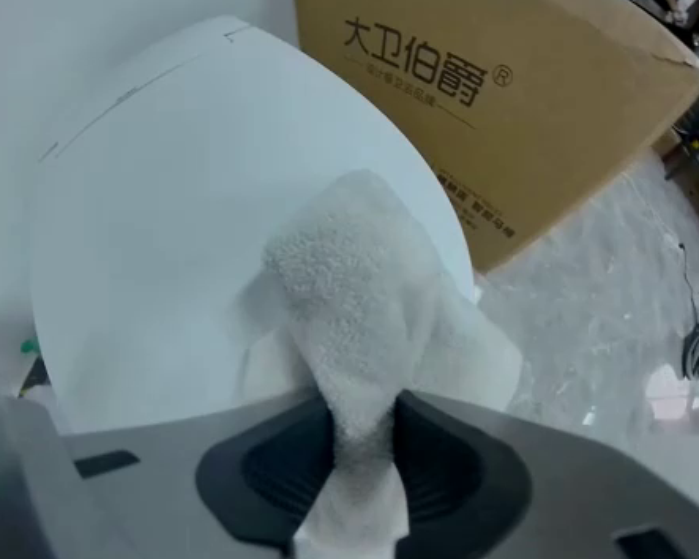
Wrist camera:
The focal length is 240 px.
depth of the spot at (448, 311) - 11.8 centimetres.
range to the spot at (409, 362) - 10.8 centimetres.
the spot at (557, 302) z distance from camera - 59.0 centimetres.
